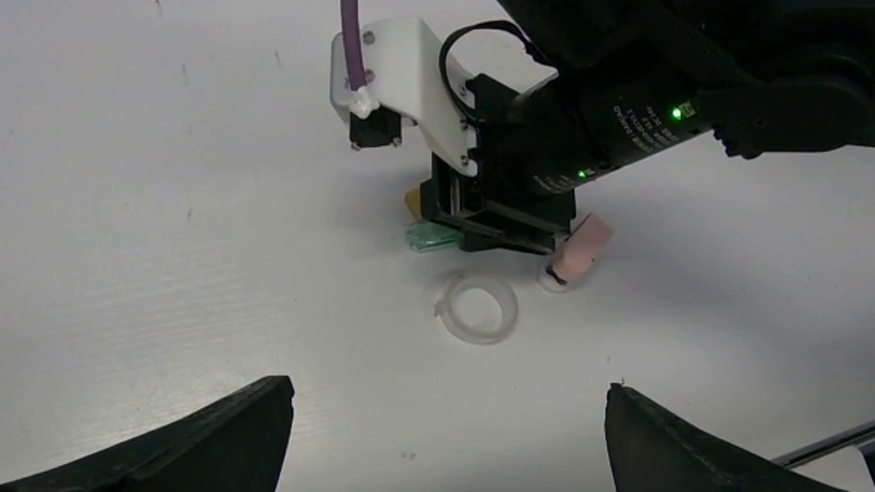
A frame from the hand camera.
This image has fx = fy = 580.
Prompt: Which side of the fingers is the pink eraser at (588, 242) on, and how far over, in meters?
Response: 0.089 m to the right

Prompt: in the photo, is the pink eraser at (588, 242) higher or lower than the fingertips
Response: higher

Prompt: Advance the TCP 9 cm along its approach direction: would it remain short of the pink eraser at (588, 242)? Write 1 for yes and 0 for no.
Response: 1

